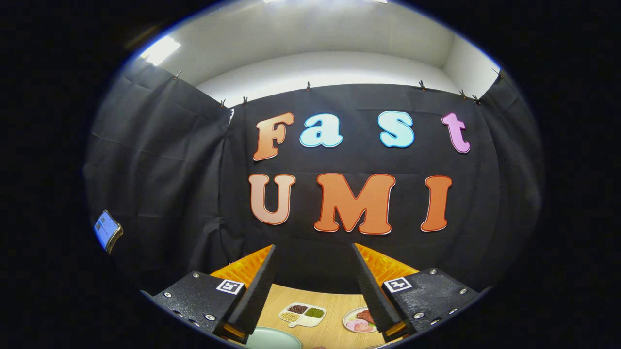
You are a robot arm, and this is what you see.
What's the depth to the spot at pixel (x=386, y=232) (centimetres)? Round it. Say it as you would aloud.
Sixty-three centimetres.
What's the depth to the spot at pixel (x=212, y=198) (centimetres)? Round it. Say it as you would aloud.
Eighty-eight centimetres.
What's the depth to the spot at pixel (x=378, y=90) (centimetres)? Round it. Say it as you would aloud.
Seventy-seven centimetres.
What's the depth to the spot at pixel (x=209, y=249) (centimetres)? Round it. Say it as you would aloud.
Seventy-eight centimetres.
